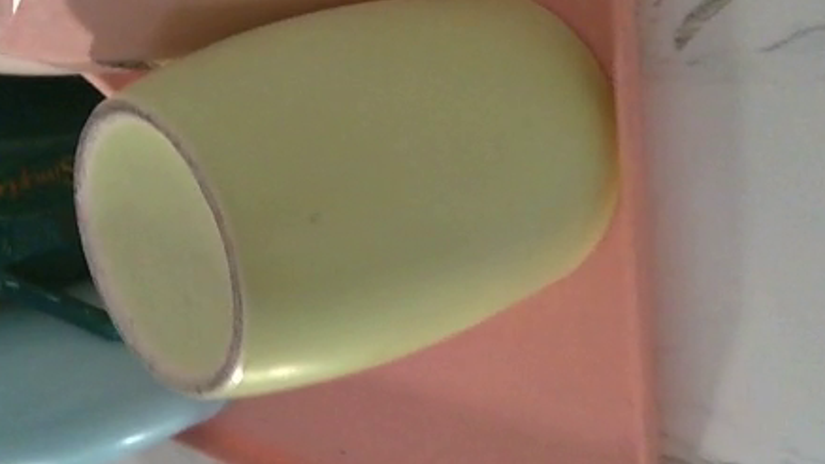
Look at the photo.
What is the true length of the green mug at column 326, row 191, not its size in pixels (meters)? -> 0.122 m
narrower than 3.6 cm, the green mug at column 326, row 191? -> Nope
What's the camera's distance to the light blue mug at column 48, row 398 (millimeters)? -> 274 mm
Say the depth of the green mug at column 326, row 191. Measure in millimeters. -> 129 mm
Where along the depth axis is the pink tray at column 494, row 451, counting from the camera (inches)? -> 9.1 in
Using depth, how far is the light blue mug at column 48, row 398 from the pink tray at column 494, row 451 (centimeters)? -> 16.2 cm
